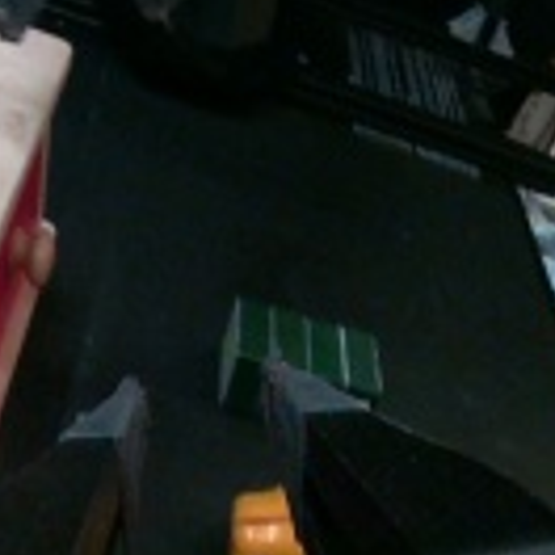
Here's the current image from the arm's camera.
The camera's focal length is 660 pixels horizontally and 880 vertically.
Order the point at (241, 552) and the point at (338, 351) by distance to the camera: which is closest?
the point at (241, 552)
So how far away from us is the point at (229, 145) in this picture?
~539 mm
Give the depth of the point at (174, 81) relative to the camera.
~570 mm
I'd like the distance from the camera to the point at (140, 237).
~443 mm
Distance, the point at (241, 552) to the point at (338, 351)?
~109 mm
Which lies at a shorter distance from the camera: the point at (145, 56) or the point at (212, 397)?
the point at (212, 397)
